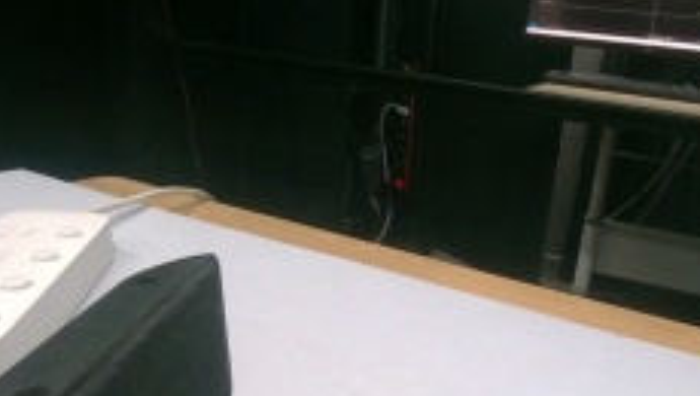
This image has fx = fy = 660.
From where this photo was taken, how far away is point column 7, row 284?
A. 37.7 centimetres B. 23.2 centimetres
A
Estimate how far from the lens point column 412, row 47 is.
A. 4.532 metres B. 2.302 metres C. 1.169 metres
B
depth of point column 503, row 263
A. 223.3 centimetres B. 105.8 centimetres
A
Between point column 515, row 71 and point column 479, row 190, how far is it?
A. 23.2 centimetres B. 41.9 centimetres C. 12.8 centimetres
B
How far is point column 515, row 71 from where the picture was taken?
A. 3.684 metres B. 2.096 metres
B
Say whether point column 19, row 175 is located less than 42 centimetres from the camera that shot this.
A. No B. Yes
A
